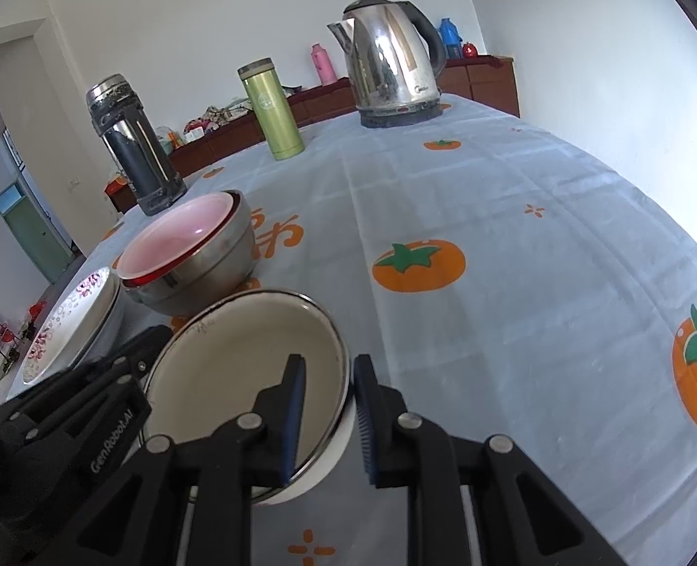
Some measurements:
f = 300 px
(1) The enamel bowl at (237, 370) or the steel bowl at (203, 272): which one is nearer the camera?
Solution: The enamel bowl.
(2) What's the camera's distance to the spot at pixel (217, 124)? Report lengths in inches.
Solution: 79.6in.
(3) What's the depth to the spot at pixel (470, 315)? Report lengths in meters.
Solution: 0.160m.
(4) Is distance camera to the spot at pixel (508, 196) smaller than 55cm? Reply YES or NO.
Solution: YES.
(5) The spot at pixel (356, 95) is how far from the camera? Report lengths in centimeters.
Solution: 48.7cm.
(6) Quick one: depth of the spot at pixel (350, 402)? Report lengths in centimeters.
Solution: 10.3cm.
